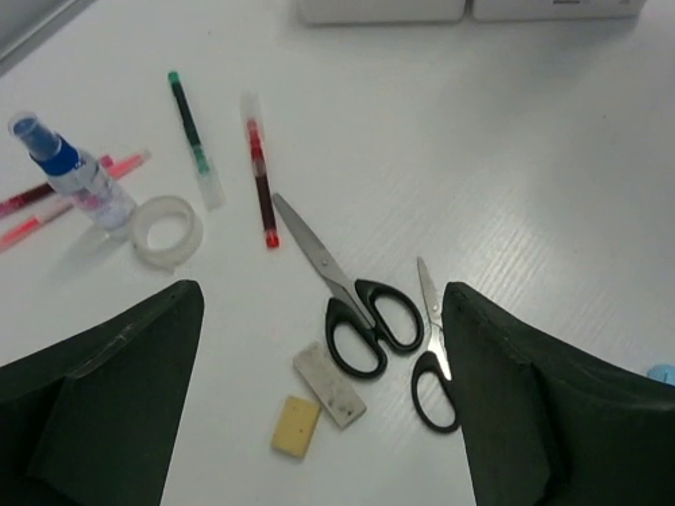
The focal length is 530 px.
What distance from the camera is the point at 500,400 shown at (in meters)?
0.097

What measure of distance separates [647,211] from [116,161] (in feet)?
1.335

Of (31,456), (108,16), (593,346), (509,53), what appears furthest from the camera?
(108,16)

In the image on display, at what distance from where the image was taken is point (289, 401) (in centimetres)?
33.3

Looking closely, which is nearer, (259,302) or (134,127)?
(259,302)

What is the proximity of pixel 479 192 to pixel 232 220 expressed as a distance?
0.185 m

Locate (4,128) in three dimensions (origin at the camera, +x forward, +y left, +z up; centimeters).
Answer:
(45.5, 29.2, 10.9)

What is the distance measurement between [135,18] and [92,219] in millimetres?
231

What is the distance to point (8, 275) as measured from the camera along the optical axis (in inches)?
15.71

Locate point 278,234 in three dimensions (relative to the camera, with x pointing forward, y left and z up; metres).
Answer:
(0.389, 0.043, 0.014)

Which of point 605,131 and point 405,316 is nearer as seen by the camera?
point 405,316

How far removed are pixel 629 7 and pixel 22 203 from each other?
51.9 cm

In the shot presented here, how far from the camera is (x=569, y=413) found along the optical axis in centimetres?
6.8

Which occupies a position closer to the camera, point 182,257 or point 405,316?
point 405,316

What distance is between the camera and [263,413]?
34.3 centimetres

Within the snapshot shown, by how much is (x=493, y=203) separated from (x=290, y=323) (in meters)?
0.169

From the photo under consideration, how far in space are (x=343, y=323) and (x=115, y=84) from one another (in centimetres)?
30.0

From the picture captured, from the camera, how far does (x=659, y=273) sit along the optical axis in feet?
1.150

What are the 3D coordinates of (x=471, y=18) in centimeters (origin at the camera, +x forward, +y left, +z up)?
(44.9, -11.7, 20.4)

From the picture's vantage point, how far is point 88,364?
0.088 metres

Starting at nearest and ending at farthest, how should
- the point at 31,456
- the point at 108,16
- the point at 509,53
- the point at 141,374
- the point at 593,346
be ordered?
the point at 31,456
the point at 141,374
the point at 593,346
the point at 509,53
the point at 108,16

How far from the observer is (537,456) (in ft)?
0.257

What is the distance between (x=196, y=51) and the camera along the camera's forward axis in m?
0.466
